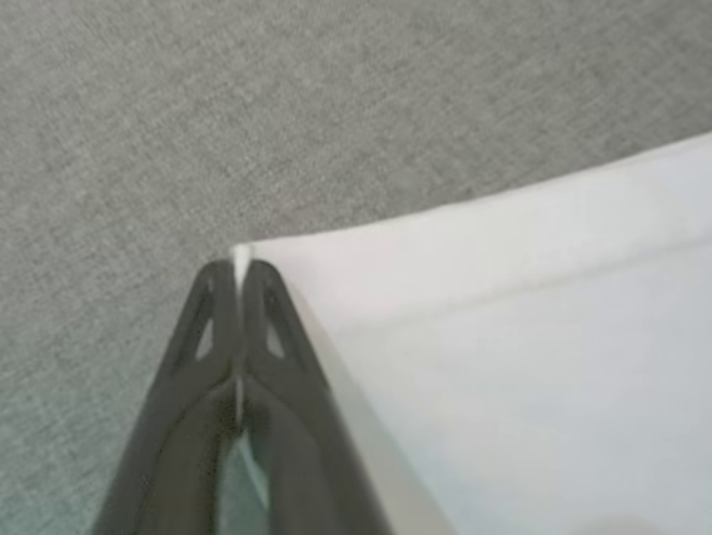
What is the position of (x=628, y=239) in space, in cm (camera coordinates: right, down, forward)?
(4.6, -0.5, 11.6)

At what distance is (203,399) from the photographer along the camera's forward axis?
74 millimetres

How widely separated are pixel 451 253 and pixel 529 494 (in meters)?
0.040

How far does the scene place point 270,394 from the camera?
0.251 ft

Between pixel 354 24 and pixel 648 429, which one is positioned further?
pixel 354 24

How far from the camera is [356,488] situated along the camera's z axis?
65 millimetres

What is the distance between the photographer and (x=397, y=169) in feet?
0.385

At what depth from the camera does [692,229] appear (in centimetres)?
11.7

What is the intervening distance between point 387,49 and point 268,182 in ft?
0.127

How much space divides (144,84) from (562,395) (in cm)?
9.8

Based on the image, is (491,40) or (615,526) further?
(491,40)

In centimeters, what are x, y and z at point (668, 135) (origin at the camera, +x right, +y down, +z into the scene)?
(5.7, -2.5, 12.3)

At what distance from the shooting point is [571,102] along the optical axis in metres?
0.124

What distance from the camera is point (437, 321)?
10.8cm

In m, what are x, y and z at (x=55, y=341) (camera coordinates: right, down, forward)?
(-0.052, 0.013, 0.101)

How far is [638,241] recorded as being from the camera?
0.116m

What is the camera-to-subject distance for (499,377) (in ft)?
0.347

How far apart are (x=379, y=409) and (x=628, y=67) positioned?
8.3 cm

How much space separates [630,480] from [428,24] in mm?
91

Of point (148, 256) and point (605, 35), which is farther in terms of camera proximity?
point (605, 35)

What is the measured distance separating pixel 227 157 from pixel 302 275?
0.093ft
